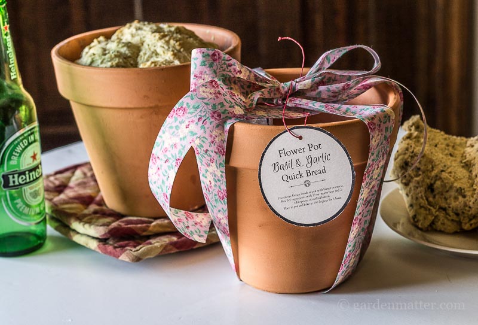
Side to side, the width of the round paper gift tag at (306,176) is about 6.5 cm.
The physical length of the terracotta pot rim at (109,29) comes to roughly 15.9 cm.
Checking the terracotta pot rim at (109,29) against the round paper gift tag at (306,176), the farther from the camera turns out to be the terracotta pot rim.
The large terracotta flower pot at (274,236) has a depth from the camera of 58.9 cm.
